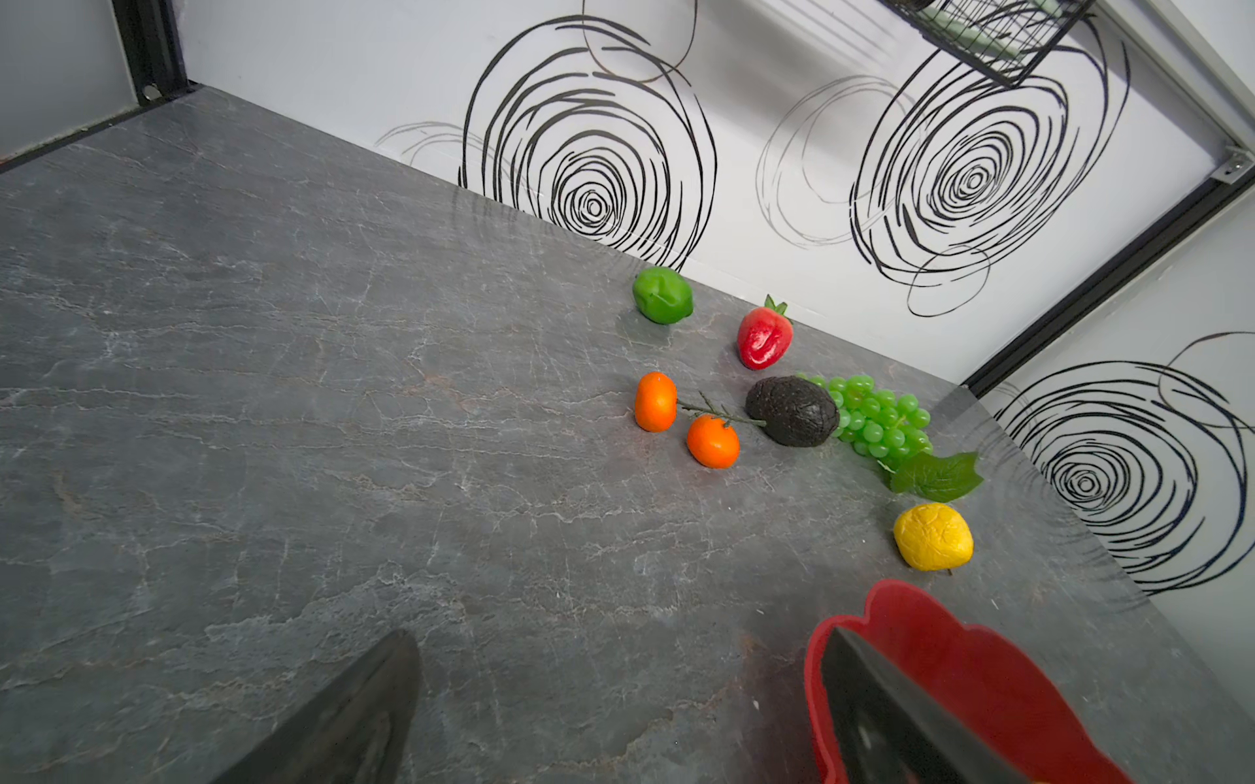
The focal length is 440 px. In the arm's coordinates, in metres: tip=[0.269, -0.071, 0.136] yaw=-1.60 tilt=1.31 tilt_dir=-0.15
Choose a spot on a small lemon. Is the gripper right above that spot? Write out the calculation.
Small lemon: at (930, 529)
Where the gripper would land: (487, 773)
Offset right in the picture ≈ 0.325 m
Offset up in the picture ≈ 0.159 m
Picture right, in the arm's axes = (cos(yaw), sin(yaw)) = (cos(-1.60), sin(-1.60)) = (-0.029, -1.000)
Picture up, in the arm's axes = (-sin(yaw), cos(yaw)) = (1.000, -0.029)
Move = offset right × picture right + offset up × picture up = 0.325 × (-0.029, -1.000) + 0.159 × (1.000, -0.029) = (0.150, -0.330) m
New position = tip + move = (0.269, -0.071) + (0.150, -0.330) = (0.419, -0.401) m
Distance to move = √(0.150² + (-0.330)²) = 0.362 m
Lined up (within 0.02 m)? 0.362 ≥ 0.02, so no
